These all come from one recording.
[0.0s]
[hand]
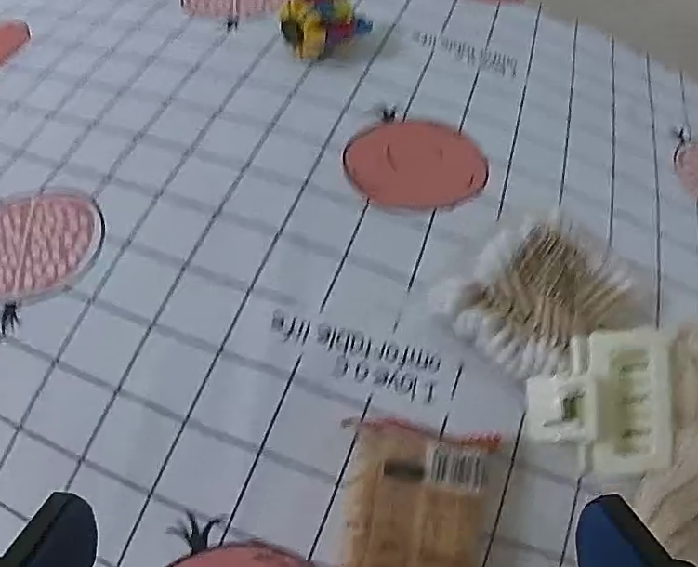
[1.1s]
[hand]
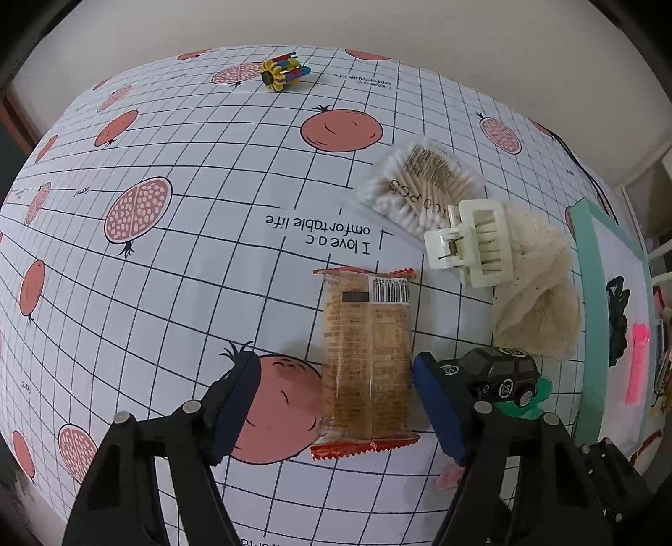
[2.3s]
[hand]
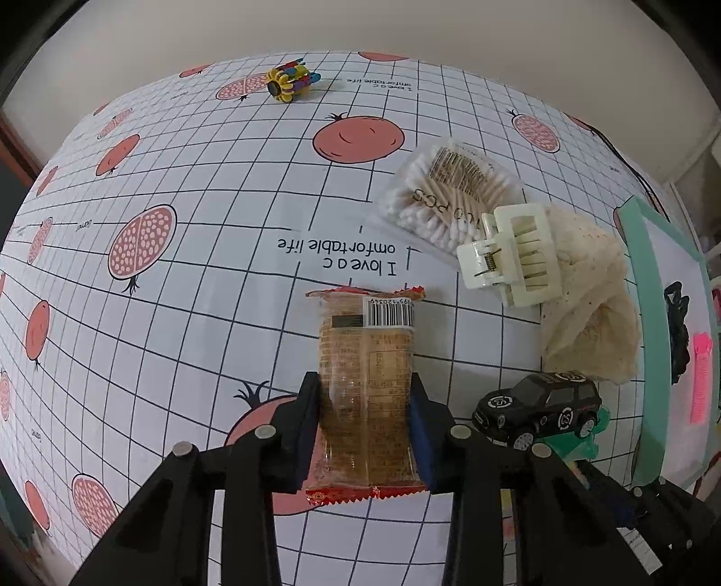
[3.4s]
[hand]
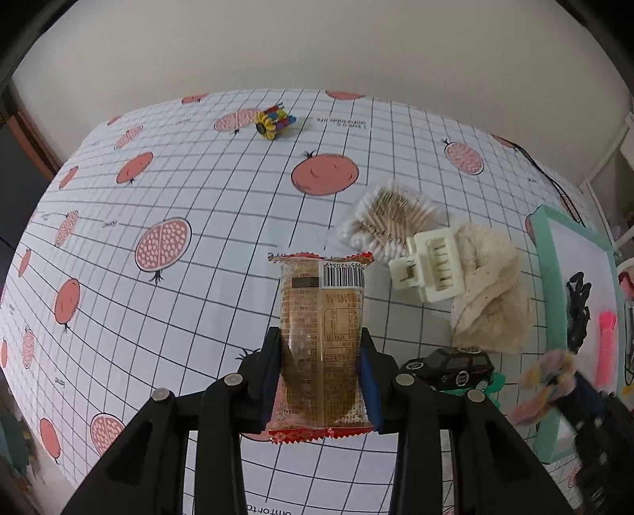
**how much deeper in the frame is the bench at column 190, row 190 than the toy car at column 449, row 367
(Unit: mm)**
From the viewpoint, the bench at column 190, row 190 is farther than the toy car at column 449, row 367 by approximately 105 mm.

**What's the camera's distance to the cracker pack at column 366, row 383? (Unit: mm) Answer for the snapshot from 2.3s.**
The image puts the cracker pack at column 366, row 383 at a depth of 106 mm.

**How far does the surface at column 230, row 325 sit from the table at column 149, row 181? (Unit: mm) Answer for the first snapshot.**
As the crow flies, the table at column 149, row 181 to the surface at column 230, row 325 is 85 mm.

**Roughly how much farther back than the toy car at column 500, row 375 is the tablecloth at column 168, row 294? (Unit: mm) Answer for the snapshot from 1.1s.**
From the camera, the tablecloth at column 168, row 294 is more distant than the toy car at column 500, row 375 by 32 mm.

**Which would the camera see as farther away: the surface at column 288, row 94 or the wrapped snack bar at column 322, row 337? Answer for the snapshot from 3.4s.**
Measured from the camera, the farther of the surface at column 288, row 94 and the wrapped snack bar at column 322, row 337 is the surface at column 288, row 94.

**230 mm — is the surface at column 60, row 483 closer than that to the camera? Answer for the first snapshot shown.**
yes

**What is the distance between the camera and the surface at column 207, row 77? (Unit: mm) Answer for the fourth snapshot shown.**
The surface at column 207, row 77 sits 325 mm from the camera.

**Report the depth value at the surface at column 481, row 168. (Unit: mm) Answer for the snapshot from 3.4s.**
The distance from the camera to the surface at column 481, row 168 is 251 mm.

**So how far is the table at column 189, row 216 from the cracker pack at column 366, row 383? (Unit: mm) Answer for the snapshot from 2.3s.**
Measured point to point, the table at column 189, row 216 and the cracker pack at column 366, row 383 are 161 mm apart.

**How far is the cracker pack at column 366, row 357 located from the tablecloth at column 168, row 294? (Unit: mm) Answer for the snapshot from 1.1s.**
The estimated distance from the tablecloth at column 168, row 294 to the cracker pack at column 366, row 357 is 124 mm.

